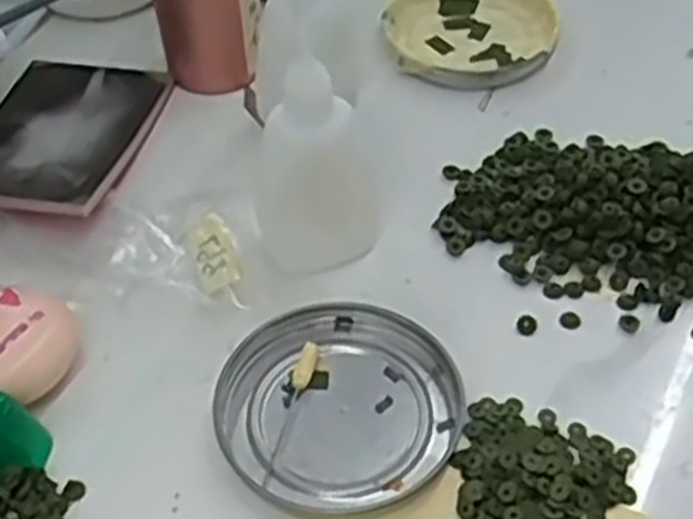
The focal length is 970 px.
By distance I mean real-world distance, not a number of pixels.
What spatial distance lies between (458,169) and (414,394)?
11.1 cm

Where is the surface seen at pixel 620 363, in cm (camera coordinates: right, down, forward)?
(9.4, 3.6, 33.2)

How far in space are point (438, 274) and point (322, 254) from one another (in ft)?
0.145

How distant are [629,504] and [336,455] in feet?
0.302

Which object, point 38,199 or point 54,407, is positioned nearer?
point 54,407

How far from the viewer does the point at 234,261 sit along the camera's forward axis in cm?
35.6

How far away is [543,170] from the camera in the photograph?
15.15 inches

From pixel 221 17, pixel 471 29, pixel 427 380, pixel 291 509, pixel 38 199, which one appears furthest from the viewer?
pixel 471 29

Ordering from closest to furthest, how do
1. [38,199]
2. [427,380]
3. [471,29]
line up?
[427,380]
[38,199]
[471,29]

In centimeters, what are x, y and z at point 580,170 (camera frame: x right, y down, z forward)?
(9.0, -3.4, 37.4)

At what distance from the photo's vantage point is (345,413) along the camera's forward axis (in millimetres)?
321

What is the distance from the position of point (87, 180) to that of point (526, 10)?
0.726ft

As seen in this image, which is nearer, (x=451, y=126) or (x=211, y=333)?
(x=211, y=333)

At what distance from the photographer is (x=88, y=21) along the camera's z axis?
455 mm

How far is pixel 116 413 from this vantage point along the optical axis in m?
0.321

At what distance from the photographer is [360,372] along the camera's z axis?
0.331 meters

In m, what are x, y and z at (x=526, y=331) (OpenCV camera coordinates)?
(0.063, 0.025, 0.340)

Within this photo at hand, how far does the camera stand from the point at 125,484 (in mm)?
305

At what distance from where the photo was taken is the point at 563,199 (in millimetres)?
366

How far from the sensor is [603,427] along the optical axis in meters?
0.315

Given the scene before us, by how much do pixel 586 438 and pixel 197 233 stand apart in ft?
0.523

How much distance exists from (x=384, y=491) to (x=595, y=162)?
15.8 centimetres

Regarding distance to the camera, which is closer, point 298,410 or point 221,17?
point 298,410
